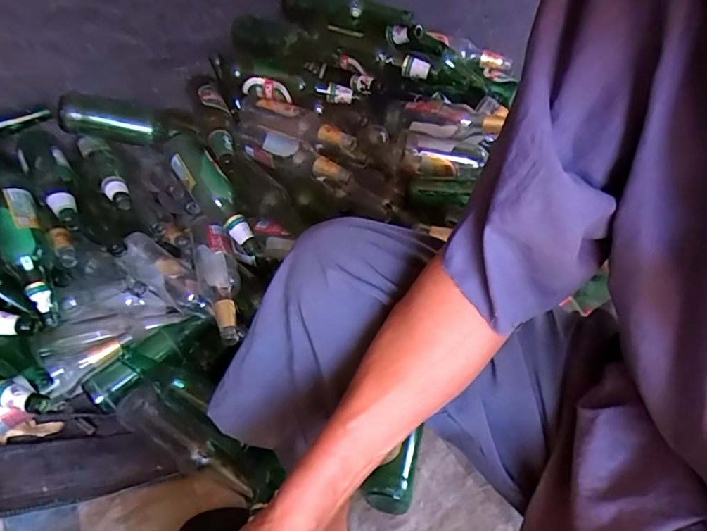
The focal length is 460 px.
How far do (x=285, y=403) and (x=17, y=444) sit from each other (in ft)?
1.66

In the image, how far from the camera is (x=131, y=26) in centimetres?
76.4

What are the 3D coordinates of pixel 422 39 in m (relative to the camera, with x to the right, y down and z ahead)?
(0.128, -0.421, 0.854)

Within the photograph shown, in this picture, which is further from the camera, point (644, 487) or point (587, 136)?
point (644, 487)

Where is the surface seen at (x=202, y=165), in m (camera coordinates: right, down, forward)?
(-0.261, -0.173, 0.783)

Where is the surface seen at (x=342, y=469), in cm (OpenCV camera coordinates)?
(-0.8, 14.6, 32.8)

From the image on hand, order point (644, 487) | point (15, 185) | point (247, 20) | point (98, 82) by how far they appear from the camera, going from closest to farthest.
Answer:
1. point (644, 487)
2. point (15, 185)
3. point (98, 82)
4. point (247, 20)

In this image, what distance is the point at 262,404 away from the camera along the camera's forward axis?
0.47m

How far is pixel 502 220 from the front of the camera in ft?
0.88

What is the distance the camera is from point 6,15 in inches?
25.41

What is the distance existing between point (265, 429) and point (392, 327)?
0.801 ft

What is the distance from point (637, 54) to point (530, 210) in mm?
84

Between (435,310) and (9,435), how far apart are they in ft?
2.36

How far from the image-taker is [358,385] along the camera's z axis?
1.101 feet

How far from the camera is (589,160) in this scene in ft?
0.79

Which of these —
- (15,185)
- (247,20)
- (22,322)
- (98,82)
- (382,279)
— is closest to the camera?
(382,279)

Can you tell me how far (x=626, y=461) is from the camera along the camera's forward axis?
1.017 ft

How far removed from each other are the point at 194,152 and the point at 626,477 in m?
0.74

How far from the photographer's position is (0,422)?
638 mm

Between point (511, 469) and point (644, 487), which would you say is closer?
point (644, 487)

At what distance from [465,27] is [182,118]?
752mm

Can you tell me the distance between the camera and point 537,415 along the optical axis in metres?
0.38

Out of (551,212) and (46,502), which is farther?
(46,502)
